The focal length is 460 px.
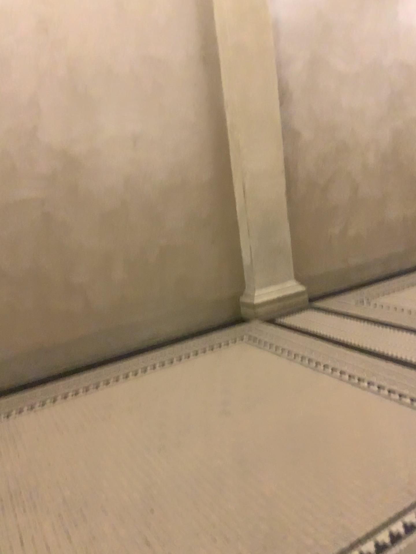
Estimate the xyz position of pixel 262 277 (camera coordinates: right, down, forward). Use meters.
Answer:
(0.59, 0.07, 4.91)

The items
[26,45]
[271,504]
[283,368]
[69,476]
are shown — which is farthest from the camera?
[26,45]

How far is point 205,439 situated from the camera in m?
2.50

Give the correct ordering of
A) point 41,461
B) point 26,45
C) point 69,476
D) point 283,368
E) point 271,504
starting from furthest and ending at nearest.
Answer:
point 26,45 → point 283,368 → point 41,461 → point 69,476 → point 271,504

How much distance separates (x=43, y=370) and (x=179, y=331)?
1.34 meters

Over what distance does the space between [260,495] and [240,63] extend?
386 centimetres

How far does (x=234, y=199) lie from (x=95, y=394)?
95.1 inches

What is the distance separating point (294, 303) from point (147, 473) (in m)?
3.02

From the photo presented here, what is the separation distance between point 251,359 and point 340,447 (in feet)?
4.42

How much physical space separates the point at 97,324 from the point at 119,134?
1.73 meters

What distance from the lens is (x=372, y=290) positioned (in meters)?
4.97

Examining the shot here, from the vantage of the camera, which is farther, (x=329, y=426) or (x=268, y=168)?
(x=268, y=168)

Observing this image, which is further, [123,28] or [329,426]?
[123,28]

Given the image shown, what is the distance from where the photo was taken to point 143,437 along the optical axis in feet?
8.55

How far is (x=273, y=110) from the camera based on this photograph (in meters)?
4.65

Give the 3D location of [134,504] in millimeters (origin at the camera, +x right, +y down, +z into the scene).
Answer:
(-324, 1043, 2051)

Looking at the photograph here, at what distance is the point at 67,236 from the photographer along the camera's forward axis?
3.98 m

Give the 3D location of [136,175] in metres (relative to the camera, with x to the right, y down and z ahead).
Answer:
(-0.65, -0.88, 4.23)

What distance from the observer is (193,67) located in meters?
4.39

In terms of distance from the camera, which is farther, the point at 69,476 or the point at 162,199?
the point at 162,199

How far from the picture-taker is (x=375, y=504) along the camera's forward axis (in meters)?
1.87

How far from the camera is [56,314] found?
4008 mm

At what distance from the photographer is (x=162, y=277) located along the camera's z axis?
4.48m
